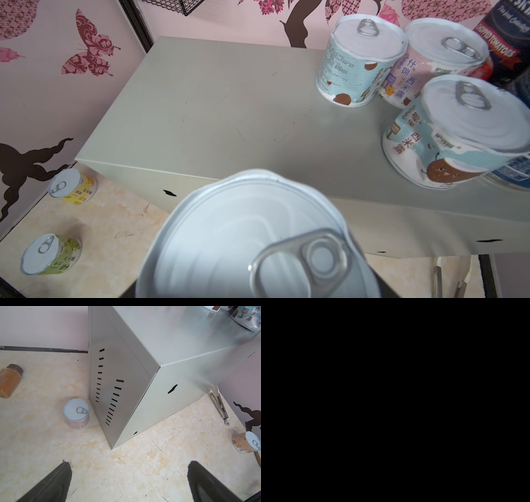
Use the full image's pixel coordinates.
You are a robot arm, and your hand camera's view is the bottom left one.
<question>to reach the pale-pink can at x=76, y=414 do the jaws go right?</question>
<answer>No.</answer>
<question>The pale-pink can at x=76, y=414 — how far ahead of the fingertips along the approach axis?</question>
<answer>Still 0.260 meters.</answer>
